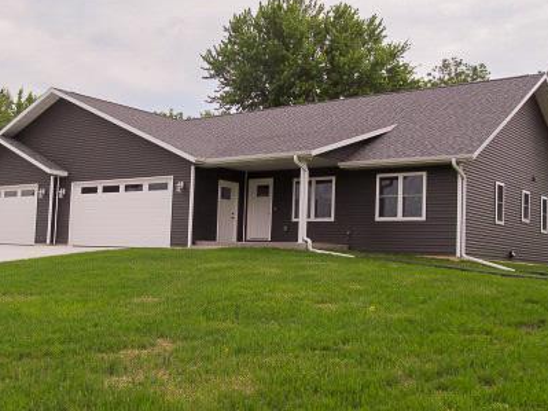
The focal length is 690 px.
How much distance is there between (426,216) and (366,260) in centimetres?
364

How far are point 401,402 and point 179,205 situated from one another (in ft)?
49.5

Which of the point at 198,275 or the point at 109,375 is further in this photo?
the point at 198,275

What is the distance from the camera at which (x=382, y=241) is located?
18.1 meters

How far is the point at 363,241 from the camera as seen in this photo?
18.4 m

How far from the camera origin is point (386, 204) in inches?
719

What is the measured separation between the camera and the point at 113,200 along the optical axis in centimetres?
2091

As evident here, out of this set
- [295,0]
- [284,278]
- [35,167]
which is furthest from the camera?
[295,0]

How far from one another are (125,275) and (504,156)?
12.4 meters

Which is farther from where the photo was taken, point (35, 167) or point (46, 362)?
point (35, 167)

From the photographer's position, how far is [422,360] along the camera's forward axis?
5795mm

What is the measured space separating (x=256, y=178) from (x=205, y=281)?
10.2m

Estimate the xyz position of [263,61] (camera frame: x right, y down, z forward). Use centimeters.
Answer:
(-65, -827, 3997)

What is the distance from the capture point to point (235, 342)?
6278 millimetres

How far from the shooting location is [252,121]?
77.1ft

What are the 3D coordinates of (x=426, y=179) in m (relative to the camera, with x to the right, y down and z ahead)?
(3.77, -0.65, 17.63)

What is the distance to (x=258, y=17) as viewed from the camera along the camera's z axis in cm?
4027

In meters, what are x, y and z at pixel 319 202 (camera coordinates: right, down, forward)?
(1.24, -0.08, 19.33)

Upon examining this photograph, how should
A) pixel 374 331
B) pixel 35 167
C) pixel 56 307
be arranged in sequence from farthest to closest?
pixel 35 167 > pixel 56 307 > pixel 374 331

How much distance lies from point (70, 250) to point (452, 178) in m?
10.1

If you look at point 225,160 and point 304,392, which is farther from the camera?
point 225,160

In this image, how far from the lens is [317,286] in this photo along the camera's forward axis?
9.86 metres

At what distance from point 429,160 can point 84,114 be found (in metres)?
11.2
